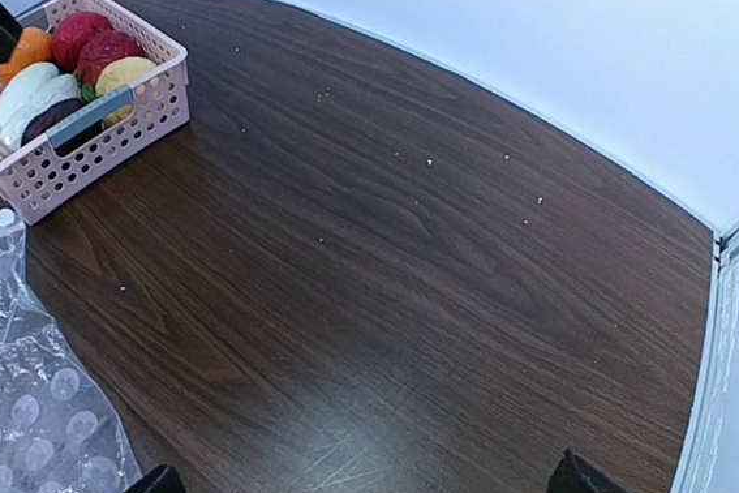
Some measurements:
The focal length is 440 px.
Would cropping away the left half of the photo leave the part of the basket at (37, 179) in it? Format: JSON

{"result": "no"}

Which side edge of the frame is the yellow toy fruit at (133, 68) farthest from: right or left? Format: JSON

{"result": "right"}

